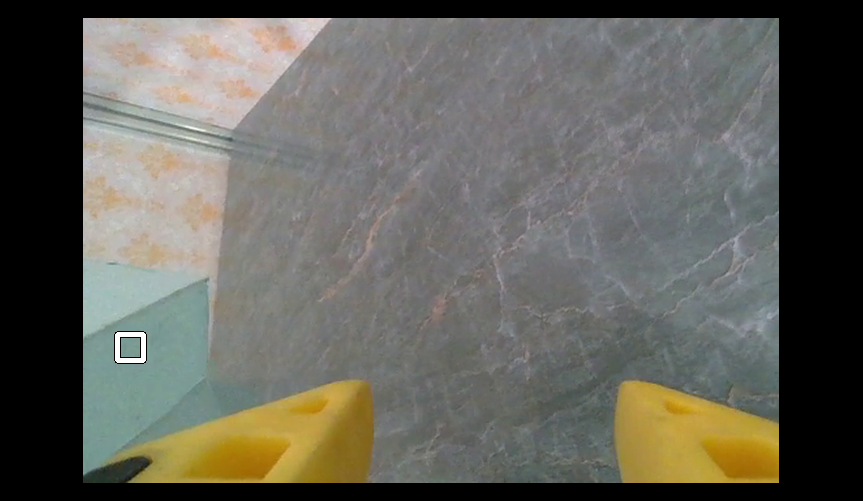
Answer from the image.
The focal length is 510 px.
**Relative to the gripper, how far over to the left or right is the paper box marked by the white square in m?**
0.114 left

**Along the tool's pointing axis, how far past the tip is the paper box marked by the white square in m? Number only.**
0.054

